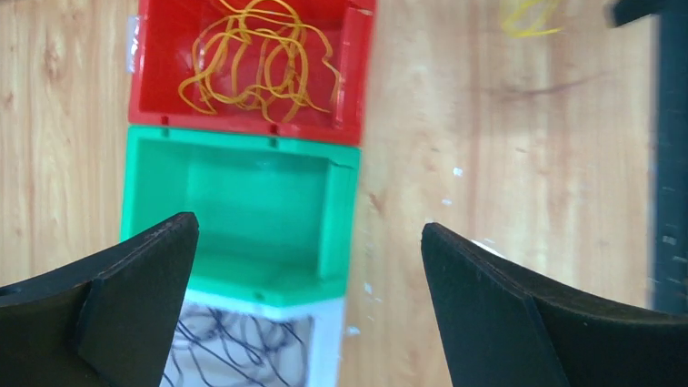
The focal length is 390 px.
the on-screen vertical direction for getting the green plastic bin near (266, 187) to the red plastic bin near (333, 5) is up
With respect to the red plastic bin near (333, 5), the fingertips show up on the left side of the frame.
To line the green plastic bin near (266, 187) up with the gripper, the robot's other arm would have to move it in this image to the right.
